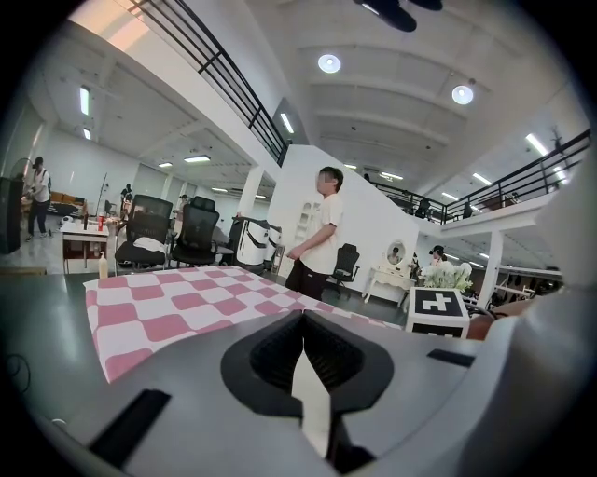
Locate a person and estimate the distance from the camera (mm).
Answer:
(322, 234), 1293 mm

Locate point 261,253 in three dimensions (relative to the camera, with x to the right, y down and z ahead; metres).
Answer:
(-0.815, 0.264, 2.848)

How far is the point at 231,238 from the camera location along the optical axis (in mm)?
2599

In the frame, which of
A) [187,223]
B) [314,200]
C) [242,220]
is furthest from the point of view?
[314,200]

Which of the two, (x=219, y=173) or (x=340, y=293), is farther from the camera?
(x=219, y=173)

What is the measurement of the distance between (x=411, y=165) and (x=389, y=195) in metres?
2.423

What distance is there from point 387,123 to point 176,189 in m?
8.925

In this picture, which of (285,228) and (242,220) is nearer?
(242,220)

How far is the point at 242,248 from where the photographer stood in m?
2.565

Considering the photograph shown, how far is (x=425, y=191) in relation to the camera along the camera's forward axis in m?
5.257

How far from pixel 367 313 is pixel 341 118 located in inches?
249.40

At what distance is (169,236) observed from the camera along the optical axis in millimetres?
1384

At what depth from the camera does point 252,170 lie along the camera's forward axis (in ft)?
10.433

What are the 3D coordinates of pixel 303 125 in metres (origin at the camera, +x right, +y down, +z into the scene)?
(0.083, -4.151, 4.235)

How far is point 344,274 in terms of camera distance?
3.102 meters

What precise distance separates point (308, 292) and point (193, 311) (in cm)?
122.8

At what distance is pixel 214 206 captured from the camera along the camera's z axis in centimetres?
193.7

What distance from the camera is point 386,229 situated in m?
3.238
